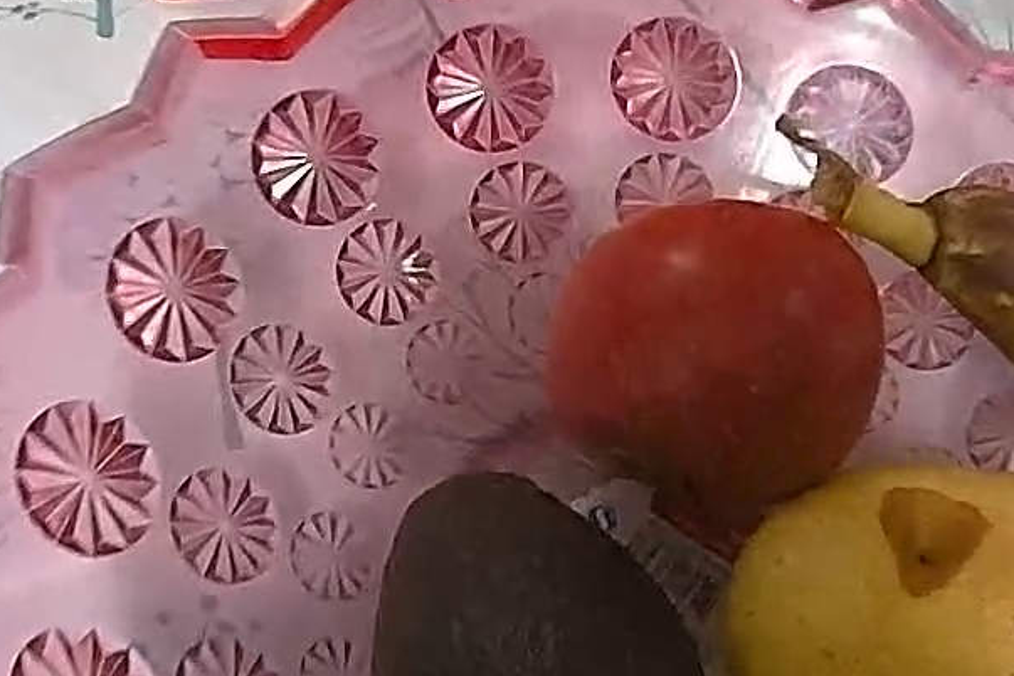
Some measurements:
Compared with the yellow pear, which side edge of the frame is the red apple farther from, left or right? right
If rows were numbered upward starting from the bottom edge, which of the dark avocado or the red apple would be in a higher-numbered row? the red apple
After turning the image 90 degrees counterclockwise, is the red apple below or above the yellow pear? below
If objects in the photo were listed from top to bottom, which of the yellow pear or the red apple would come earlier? the red apple
